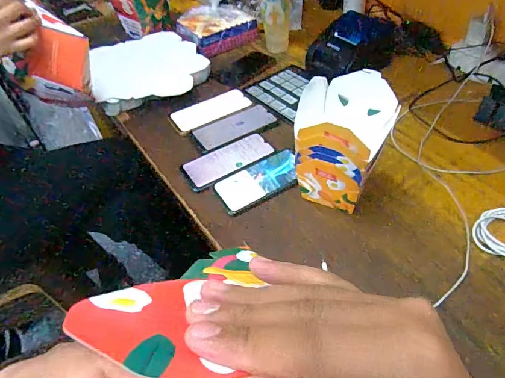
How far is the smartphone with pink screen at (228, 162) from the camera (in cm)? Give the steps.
Edge pixels: (188, 179), (265, 141)
Real size across the view ≈ 15.2 cm
Size in pixels = √((265 − 188)² + (179 − 141)²) = 86 px
Focal length ≈ 370 px
Distance from the camera = focal length × real size ÷ size in pixels = 370 × 15.2 ÷ 86 = 65.4 cm
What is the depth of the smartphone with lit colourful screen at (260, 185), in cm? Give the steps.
Edge pixels: (217, 194), (295, 155)
Real size across the view ≈ 14.8 cm
Size in pixels = √((295 − 217)² + (194 − 155)²) = 87 px
Distance from the camera = focal length × real size ÷ size in pixels = 370 × 14.8 ÷ 87 = 62.9 cm
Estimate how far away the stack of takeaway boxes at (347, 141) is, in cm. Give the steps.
Edge pixels: (371, 69), (309, 201)
Real size across the view ≈ 21.6 cm
Size in pixels = √((371 − 309)² + (201 − 69)²) = 146 px
Distance from the camera = focal length × real size ÷ size in pixels = 370 × 21.6 ÷ 146 = 54.7 cm
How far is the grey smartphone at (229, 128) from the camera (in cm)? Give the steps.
Edge pixels: (198, 142), (270, 112)
Real size across the view ≈ 15.5 cm
Size in pixels = √((270 − 198)² + (142 − 112)²) = 78 px
Distance from the camera = focal length × real size ÷ size in pixels = 370 × 15.5 ÷ 78 = 73.5 cm
